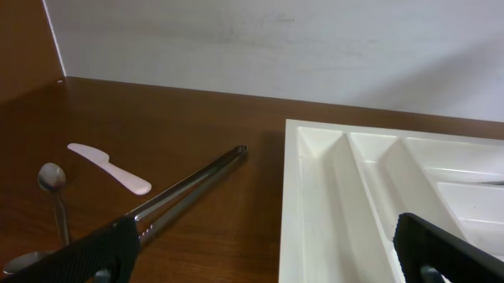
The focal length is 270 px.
Query: how far in front of the tool tip is the large spoon near (51, 177), along the approach
Result: 7.7 inches.
Query: Lateral offset, tool tip to the large spoon near (51, 177)?
Result: Left: 10.4 inches.
